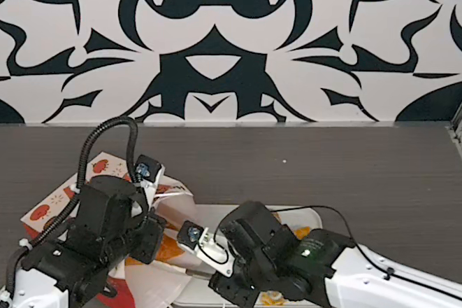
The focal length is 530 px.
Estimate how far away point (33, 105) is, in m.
1.239
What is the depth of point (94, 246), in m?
0.625
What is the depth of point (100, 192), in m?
0.616
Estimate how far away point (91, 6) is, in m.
1.048
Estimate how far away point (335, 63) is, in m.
1.160
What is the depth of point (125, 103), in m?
1.232
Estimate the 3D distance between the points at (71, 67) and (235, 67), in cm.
35.6
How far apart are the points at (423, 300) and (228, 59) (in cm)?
75.3
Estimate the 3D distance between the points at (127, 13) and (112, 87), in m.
0.187
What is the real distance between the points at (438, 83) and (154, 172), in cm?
79.0
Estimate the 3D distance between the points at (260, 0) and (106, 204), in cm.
62.0
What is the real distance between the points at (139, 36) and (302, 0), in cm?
33.7
